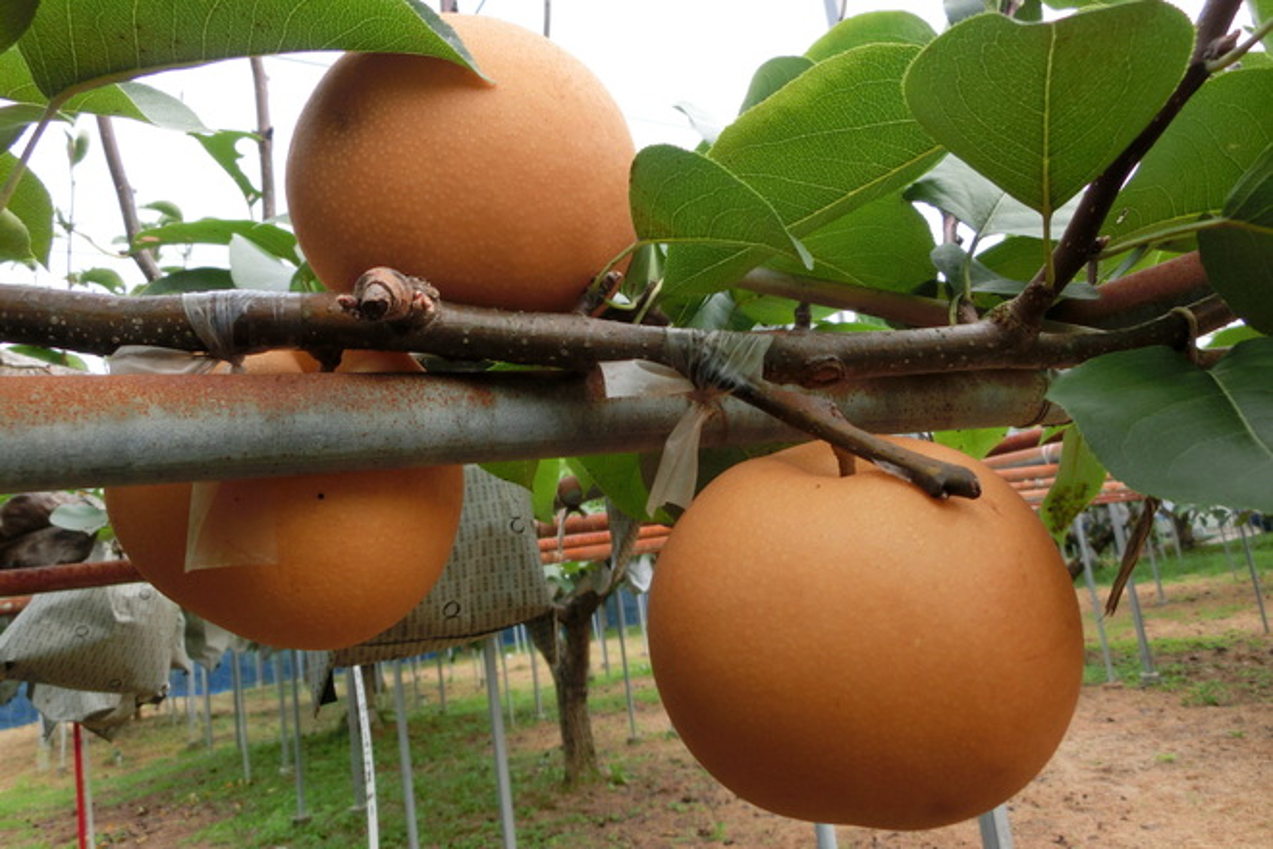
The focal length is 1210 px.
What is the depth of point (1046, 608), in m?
0.26
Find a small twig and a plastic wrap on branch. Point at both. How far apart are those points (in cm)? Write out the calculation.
Small twig: pixel (857, 438), depth ≈ 26.4 cm
Plastic wrap on branch: pixel (693, 381), depth ≈ 27.0 cm
Gap in the image plane ≈ 3.8 cm
Depth gap = 27.0 - 26.4 = 0.6 cm
Distance = √(gap in the image plane² + depth gap²) = √(3.8² + 0.6²) = 3.8 cm
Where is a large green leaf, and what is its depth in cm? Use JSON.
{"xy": [814, 155], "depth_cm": 27.6}
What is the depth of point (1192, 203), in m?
0.28
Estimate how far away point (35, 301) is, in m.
0.26
